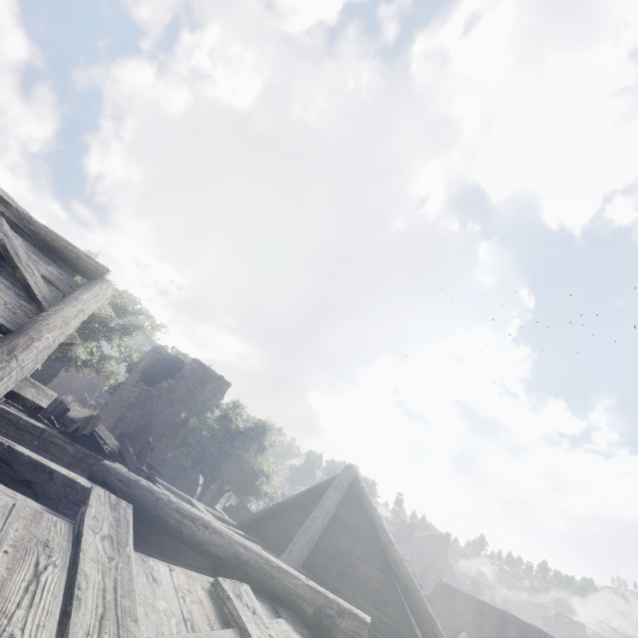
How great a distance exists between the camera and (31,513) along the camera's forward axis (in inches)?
98.9

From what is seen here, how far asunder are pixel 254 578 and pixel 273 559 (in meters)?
0.31

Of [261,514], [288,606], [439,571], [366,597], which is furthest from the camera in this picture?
[439,571]

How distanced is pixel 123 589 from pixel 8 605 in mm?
758

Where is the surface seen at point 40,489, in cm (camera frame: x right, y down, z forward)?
(-382, 234, 437)

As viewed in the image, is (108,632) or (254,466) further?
(254,466)

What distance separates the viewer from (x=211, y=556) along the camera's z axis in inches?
175

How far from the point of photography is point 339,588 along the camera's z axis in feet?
28.3

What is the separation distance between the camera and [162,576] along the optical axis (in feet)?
9.70

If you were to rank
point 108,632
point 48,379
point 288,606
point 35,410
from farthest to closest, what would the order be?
1. point 48,379
2. point 288,606
3. point 35,410
4. point 108,632

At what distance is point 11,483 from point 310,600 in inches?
164

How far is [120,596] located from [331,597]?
287cm

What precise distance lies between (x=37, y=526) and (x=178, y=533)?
8.90 ft

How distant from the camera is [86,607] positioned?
6.57ft

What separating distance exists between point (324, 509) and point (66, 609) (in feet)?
24.4

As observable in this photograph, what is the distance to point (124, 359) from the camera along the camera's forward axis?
105 feet

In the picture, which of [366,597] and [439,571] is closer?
[366,597]

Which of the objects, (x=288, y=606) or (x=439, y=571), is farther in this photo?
(x=439, y=571)

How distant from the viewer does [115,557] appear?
259 cm

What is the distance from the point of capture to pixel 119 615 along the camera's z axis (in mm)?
2102

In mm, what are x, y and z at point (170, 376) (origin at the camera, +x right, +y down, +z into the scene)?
(-14023, 5430, 30219)

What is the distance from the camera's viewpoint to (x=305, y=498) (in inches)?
445

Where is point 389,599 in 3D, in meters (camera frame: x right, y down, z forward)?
(1.70, 6.78, 7.71)
